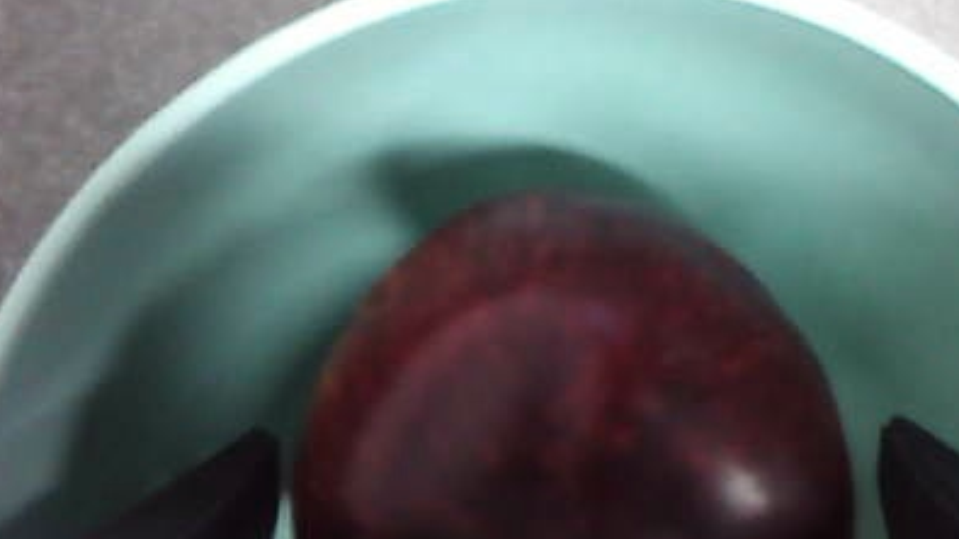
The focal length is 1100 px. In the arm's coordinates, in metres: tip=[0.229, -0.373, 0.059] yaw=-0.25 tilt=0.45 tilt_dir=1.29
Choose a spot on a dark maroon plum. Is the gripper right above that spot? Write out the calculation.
Dark maroon plum: at (566, 491)
Where the gripper would land: (593, 455)
Offset right in the image ≈ -0.003 m
Offset up in the image ≈ 0.000 m
Image right, in the arm's axes = (cos(yaw), sin(yaw)) = (cos(-0.25), sin(-0.25)) = (0.969, -0.247)
Image up, in the arm's axes = (-sin(yaw), cos(yaw)) = (0.247, 0.969)
Move = offset right · image right + offset up · image up = -0.003 · (0.969, -0.247) + 0.000 · (0.247, 0.969) = (-0.003, 0.001) m
Goal = tip + move = (0.229, -0.373) + (-0.003, 0.001) = (0.226, -0.372) m
Length of the move = √((-0.003)² + 0.001²) = 0.003 m
Lined up (within 0.02 m)? 0.003 < 0.02, so yes
